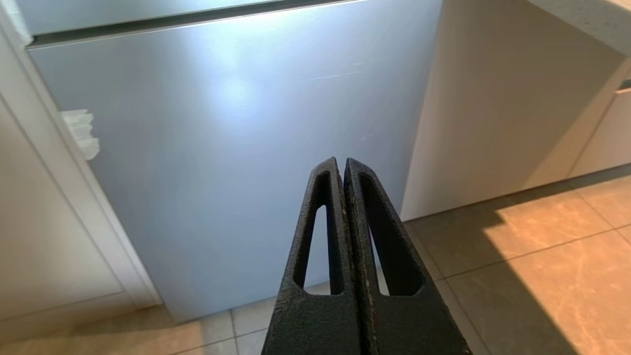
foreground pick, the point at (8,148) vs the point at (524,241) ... The point at (8,148).
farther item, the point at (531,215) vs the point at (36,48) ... The point at (531,215).
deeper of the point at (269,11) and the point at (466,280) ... The point at (466,280).
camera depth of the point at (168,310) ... 102.5cm.
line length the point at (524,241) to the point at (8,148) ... 133.8cm.
